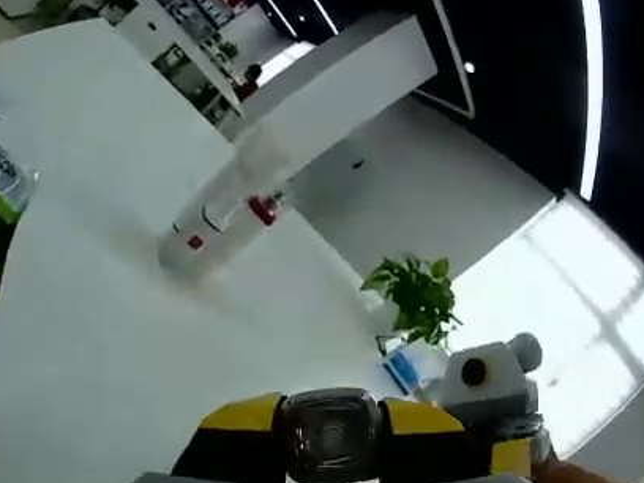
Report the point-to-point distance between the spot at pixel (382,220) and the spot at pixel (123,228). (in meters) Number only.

2.88

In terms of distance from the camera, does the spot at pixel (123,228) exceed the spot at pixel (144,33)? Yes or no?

No.

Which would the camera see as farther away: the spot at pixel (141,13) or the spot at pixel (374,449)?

spot at pixel (141,13)

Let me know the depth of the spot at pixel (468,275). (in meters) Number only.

2.53

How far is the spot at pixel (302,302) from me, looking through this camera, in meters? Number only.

0.71

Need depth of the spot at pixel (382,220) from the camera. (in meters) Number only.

3.09

